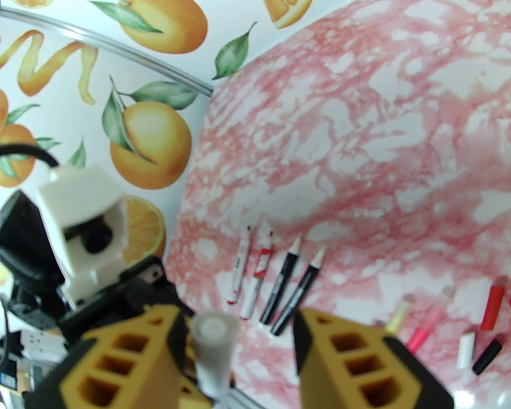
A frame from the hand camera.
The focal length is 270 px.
range to the pen cap at (213, 330) from gripper tips - 13 millimeters
